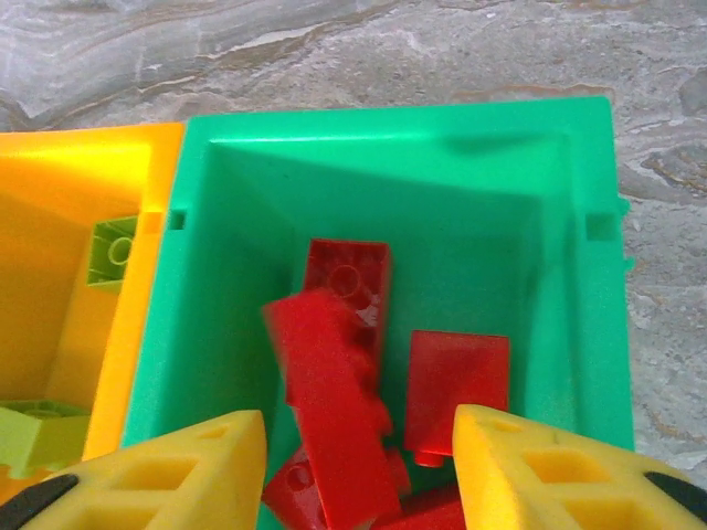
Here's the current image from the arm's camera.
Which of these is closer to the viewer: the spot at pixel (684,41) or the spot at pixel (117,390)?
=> spot at pixel (117,390)
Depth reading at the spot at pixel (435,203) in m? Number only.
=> 0.15
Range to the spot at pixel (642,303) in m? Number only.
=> 0.16
